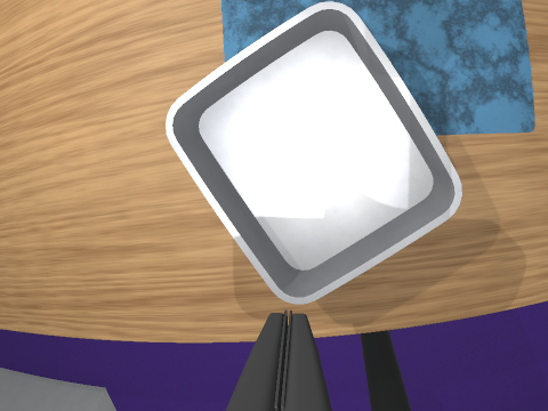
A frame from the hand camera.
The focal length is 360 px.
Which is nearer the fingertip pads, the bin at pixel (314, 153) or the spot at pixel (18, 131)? The bin
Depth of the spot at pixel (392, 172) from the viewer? Approximately 32.8 centimeters
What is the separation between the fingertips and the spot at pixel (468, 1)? Approximately 33.4 centimeters
